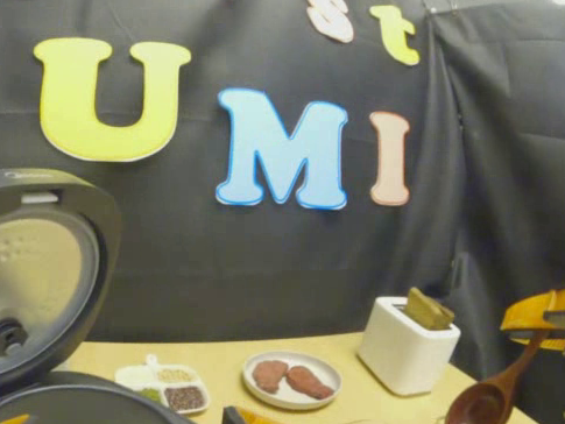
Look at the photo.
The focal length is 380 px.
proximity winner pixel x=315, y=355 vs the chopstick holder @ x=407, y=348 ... The chopstick holder @ x=407, y=348
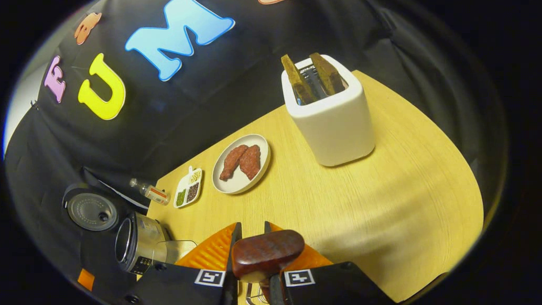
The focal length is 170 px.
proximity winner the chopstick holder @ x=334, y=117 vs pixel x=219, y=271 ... Pixel x=219, y=271
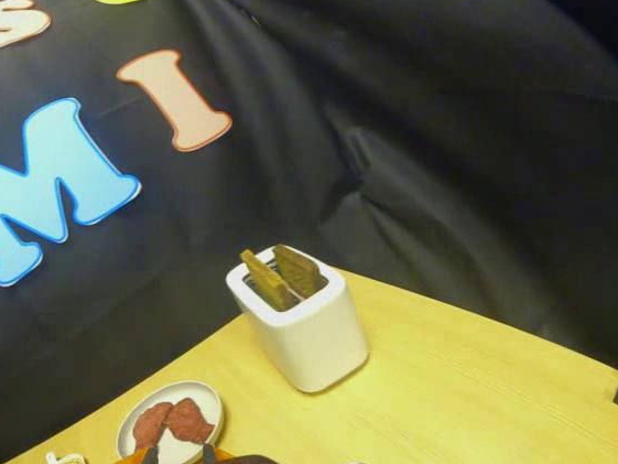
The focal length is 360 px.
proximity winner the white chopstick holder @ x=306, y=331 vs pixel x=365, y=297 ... The white chopstick holder @ x=306, y=331
